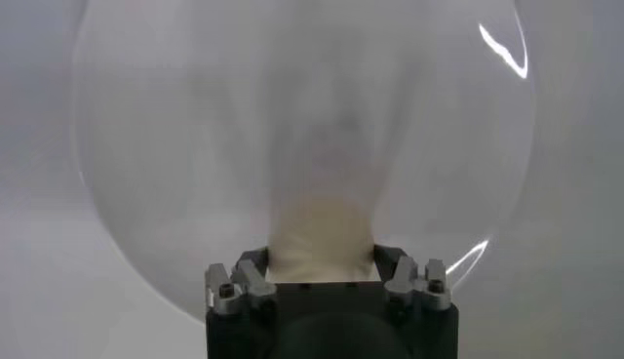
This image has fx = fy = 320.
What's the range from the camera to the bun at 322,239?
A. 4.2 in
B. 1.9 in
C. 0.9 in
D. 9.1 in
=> D
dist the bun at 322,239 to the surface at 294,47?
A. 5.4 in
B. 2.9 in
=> A
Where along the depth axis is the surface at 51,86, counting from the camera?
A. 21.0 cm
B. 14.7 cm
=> A
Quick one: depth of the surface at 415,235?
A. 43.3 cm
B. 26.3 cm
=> B
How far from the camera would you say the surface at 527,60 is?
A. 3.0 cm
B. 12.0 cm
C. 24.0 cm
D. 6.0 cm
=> C
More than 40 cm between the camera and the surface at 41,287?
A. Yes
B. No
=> B
